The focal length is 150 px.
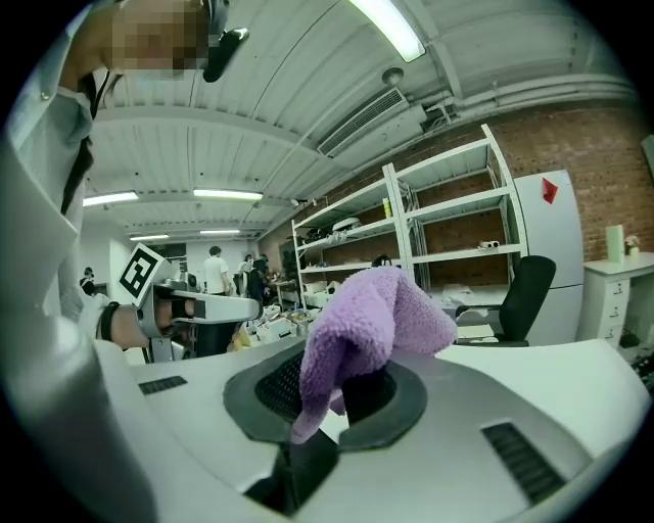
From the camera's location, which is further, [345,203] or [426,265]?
[345,203]

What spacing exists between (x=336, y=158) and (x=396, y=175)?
1.052 m

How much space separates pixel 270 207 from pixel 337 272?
2830mm

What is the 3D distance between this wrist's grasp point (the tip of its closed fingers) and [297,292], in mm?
3836

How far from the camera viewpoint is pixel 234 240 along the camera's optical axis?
559.6cm

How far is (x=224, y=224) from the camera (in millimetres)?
4427

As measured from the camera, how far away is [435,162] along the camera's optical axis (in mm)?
1083

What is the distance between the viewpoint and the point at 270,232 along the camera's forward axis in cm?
534.0

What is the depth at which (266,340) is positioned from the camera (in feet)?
6.288

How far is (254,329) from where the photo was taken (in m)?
2.332

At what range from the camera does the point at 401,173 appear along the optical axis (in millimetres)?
1318

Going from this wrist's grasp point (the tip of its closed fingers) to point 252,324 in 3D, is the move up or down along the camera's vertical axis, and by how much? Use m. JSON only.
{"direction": "down", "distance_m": 1.070}

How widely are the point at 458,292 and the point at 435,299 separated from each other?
218 millimetres

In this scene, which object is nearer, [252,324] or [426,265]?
[426,265]

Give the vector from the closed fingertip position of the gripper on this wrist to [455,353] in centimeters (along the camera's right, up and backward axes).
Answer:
(37.1, -22.2, -22.3)

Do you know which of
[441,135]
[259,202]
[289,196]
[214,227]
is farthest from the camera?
[214,227]

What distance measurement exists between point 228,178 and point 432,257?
3.363m

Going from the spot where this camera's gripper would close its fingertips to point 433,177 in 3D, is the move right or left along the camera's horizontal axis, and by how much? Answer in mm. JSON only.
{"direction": "right", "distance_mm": 1152}

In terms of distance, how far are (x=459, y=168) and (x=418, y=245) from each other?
1006 millimetres

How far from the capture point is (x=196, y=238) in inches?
181.93

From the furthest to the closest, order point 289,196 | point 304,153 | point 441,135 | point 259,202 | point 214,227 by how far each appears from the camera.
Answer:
point 214,227
point 289,196
point 259,202
point 304,153
point 441,135

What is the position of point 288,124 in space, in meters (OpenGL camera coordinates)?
(-0.519, 1.730, -1.562)

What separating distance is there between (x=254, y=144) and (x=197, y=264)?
5058mm

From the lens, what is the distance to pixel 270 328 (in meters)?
1.801

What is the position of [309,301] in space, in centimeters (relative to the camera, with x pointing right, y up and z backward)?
(-50.6, -107.2, -376.9)

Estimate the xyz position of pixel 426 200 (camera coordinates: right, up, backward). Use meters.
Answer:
(1.233, 0.743, -1.696)

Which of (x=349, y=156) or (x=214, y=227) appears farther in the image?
(x=214, y=227)
